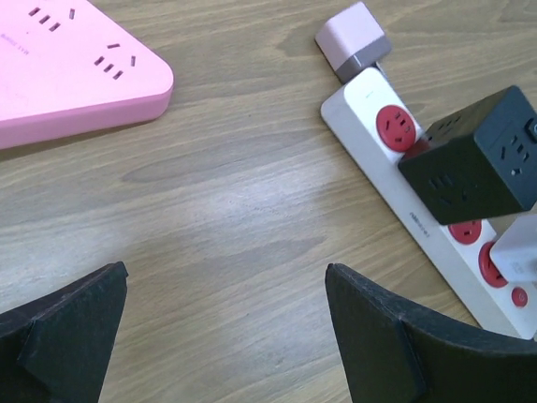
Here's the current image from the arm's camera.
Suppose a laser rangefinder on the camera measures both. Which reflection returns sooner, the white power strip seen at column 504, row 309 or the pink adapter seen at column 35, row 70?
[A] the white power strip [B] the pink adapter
[B]

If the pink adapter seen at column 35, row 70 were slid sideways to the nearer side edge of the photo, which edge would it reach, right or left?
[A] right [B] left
[B]

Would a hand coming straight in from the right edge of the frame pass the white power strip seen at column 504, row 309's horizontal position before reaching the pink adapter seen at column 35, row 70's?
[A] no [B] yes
[B]

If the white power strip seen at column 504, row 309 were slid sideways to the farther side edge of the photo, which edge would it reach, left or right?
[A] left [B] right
[A]

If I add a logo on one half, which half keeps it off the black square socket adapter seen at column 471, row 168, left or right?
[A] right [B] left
[B]

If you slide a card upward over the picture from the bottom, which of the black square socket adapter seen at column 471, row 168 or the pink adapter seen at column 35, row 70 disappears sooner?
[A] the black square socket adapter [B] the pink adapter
[A]

